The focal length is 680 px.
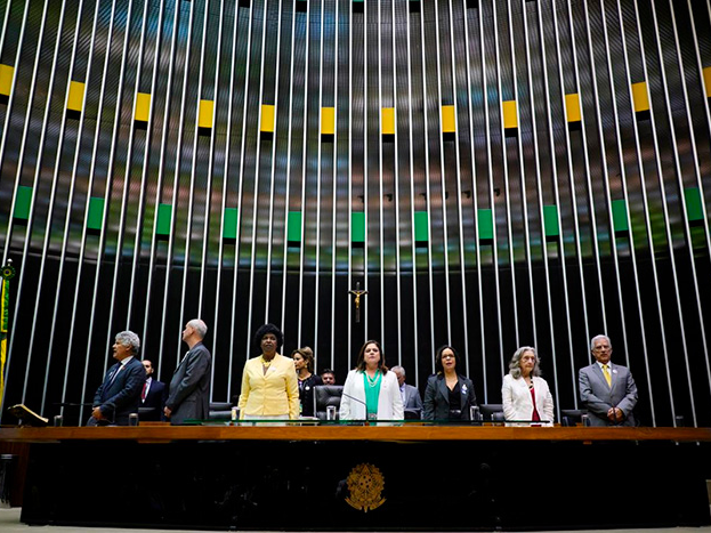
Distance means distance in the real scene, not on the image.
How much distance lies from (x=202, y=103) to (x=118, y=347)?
6.61 m

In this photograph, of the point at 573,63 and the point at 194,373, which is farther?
the point at 573,63

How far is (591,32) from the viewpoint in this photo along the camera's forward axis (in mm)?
10852

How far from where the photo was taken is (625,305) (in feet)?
32.5

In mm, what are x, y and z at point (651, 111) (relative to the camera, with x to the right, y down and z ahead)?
(4497, -2360, 10333)

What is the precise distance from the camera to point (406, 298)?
35.1ft

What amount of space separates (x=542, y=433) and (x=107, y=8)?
9724 millimetres

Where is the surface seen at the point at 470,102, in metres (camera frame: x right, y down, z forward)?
(1.90, -2.71, 11.22)

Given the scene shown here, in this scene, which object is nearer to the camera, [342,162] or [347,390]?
[347,390]

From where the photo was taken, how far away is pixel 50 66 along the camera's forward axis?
10.4 m

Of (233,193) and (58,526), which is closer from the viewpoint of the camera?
(58,526)

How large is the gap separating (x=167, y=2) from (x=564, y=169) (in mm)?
6973

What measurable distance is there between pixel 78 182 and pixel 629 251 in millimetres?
8335

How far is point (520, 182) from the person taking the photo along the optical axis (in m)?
10.9

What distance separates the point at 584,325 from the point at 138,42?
8.24 meters

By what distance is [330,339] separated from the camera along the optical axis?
1052 centimetres

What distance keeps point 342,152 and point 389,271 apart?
7.08 feet

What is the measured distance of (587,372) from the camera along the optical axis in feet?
19.3

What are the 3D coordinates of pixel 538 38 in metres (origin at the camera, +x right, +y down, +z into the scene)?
(2.99, -3.73, 11.12)

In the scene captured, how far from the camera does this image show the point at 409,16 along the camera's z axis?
11676mm

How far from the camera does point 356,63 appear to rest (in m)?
11.5
